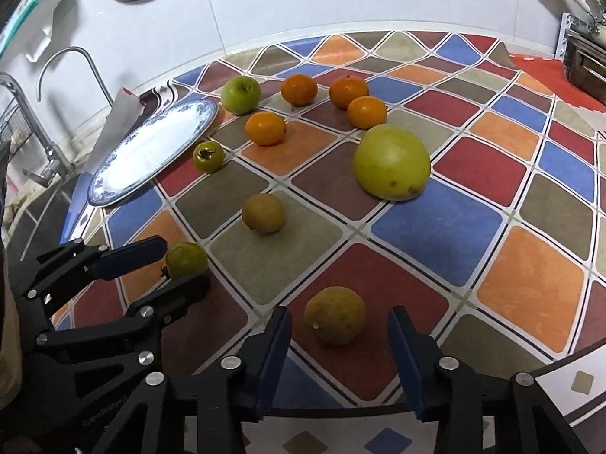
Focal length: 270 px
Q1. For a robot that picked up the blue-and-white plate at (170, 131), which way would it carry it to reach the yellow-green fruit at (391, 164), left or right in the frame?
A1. Right

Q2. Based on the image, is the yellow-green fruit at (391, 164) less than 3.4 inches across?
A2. Yes

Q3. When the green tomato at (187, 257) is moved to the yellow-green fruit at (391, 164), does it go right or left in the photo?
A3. Right

